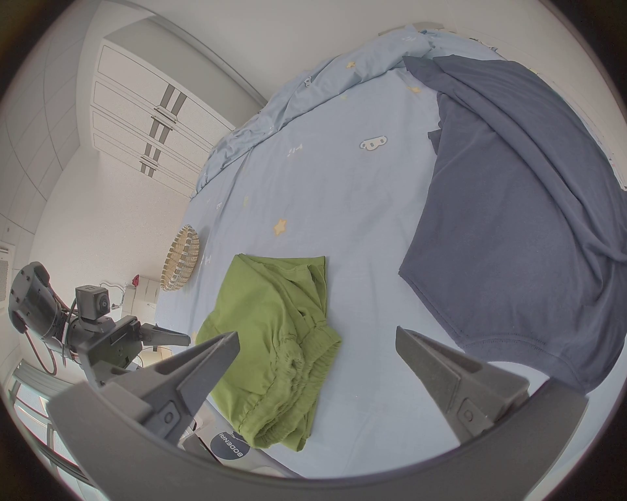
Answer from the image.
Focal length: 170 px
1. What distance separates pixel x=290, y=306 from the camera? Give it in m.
0.216
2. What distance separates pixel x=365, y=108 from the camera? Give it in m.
0.314
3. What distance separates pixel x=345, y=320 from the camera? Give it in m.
0.196
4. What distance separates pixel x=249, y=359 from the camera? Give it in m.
0.224
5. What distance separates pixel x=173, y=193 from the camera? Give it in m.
1.912
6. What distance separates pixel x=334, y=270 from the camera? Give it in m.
0.229
